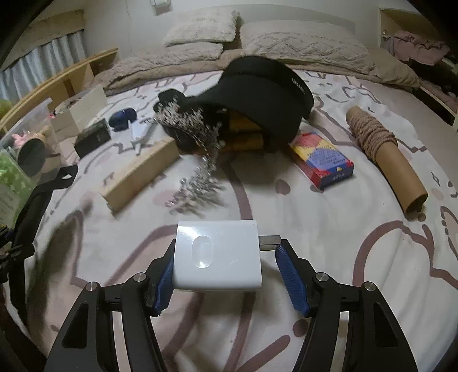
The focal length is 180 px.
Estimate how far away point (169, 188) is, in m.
0.203
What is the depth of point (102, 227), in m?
0.175
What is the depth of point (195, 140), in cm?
24.4
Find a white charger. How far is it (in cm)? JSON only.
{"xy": [217, 255], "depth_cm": 9.7}
